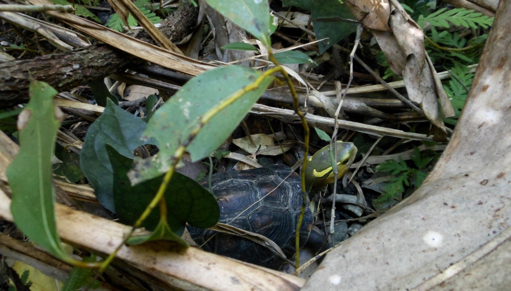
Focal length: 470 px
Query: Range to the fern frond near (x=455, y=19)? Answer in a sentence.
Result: Relative to the camera, the fern frond near (x=455, y=19) sits at a depth of 626mm.
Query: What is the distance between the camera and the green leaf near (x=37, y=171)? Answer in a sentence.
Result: From where the picture was taken, the green leaf near (x=37, y=171) is about 356mm away.
